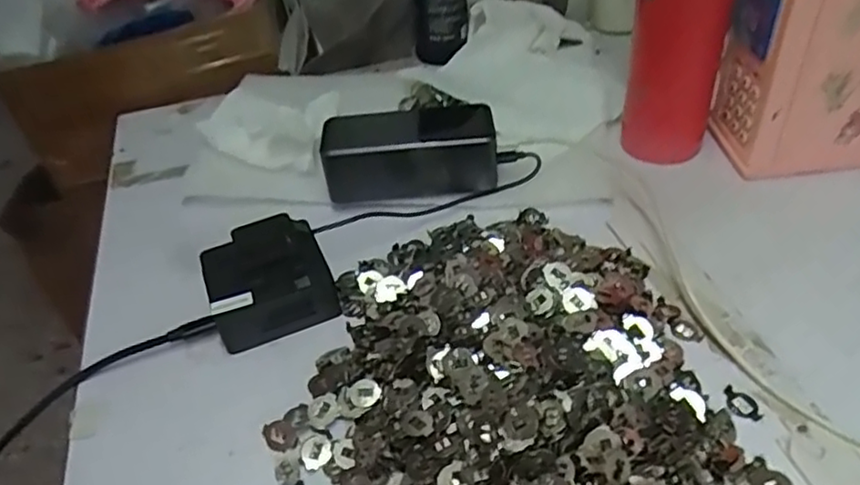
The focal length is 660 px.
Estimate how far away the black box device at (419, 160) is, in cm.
50.7
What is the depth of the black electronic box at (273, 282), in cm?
43.3
